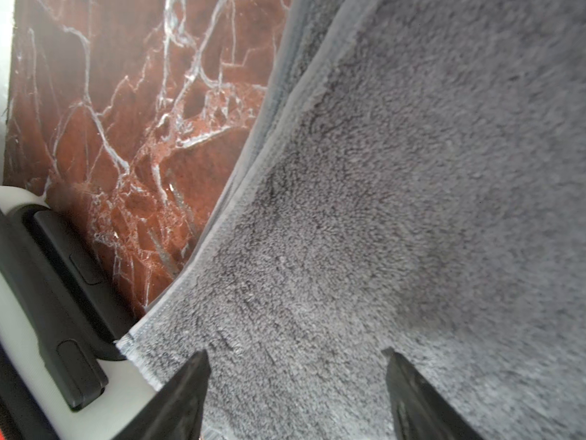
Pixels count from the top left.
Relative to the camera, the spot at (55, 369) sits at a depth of 17.9 centimeters.
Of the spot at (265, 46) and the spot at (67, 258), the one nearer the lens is the spot at (265, 46).
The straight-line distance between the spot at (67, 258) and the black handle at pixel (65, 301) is 5.1 centimeters.
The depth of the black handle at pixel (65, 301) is 21.5 centimeters.
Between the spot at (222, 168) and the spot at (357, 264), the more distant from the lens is the spot at (222, 168).
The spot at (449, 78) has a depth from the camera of 9.2 centimeters.
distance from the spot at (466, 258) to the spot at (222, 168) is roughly 14.8 centimeters
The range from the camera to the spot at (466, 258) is 9.6 centimeters.
